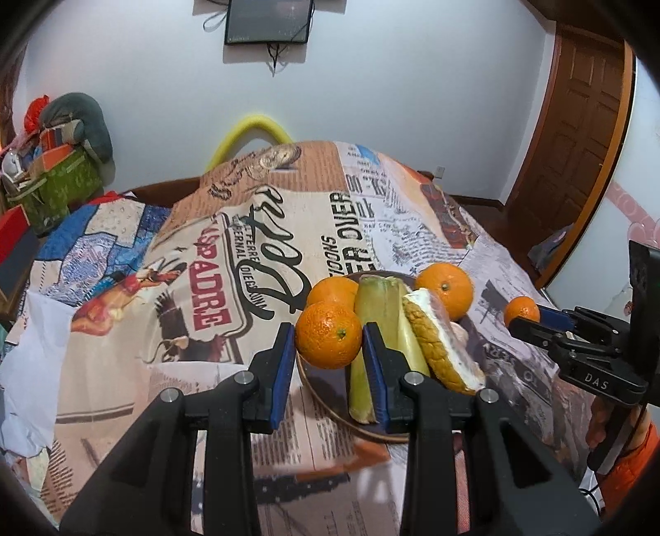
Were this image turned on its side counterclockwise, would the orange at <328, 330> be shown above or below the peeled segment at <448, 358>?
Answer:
below
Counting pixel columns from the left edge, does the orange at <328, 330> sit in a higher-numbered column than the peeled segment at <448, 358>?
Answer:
no
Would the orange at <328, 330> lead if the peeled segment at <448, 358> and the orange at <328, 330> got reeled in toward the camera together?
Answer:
yes
